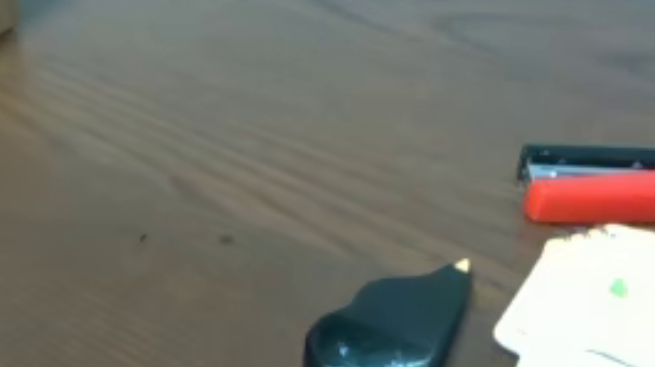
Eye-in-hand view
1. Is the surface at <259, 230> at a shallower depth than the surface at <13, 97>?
yes
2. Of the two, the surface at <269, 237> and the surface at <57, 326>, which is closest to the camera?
the surface at <57, 326>
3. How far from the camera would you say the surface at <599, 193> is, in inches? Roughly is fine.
15 in
